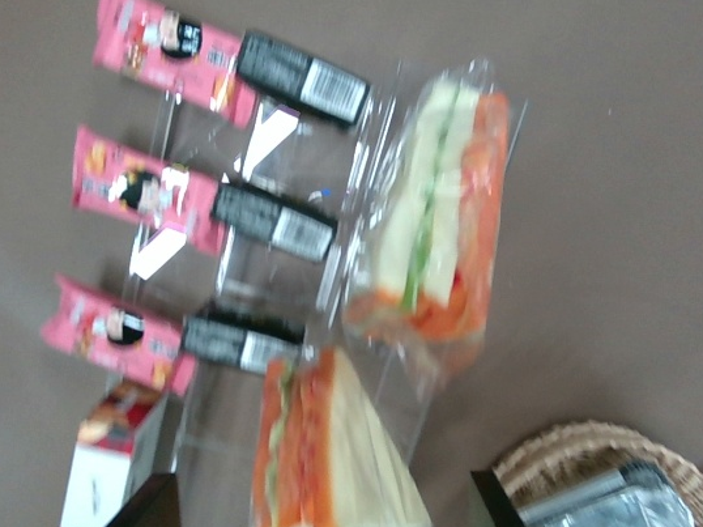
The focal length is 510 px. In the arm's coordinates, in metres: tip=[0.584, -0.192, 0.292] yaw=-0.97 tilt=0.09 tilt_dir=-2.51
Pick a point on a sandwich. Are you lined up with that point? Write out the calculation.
Sandwich: pixel (335, 493)
Going straight down, the gripper lands at: (349, 290)
Error right in the picture ≈ -0.002 m
Error up in the picture ≈ -0.042 m
Picture right, in the arm's axes = (cos(yaw), sin(yaw)) = (cos(-0.97), sin(-0.97)) = (0.565, -0.825)
Picture up, in the arm's axes = (-sin(yaw), cos(yaw)) = (0.825, 0.565)
Move = error right × picture right + error up × picture up = -0.002 × (0.565, -0.825) + (-0.042) × (0.825, 0.565) = (-0.036, -0.022) m
Target = tip + move = (0.584, -0.192) + (-0.036, -0.022) = (0.548, -0.214) m
Length of the move = √((-0.036)² + (-0.022)²) = 0.042 m
Lined up (within 0.02 m)? 0.042 ≥ 0.02, so no
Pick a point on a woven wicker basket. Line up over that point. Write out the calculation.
Woven wicker basket: pixel (567, 454)
Going straight down, the gripper lands at: (349, 290)
Error right in the picture ≈ 0.185 m
Error up in the picture ≈ -0.135 m
Picture right, in the arm's axes = (cos(yaw), sin(yaw)) = (cos(-0.97), sin(-0.97)) = (0.565, -0.825)
Picture up, in the arm's axes = (-sin(yaw), cos(yaw)) = (0.825, 0.565)
Move = error right × picture right + error up × picture up = 0.185 × (0.565, -0.825) + (-0.135) × (0.825, 0.565) = (-0.007, -0.229) m
Target = tip + move = (0.584, -0.192) + (-0.007, -0.229) = (0.577, -0.421) m
Length of the move = √((-0.007)² + (-0.229)²) = 0.229 m
Lined up already (within 0.02 m)? 0.229 ≥ 0.02, so no
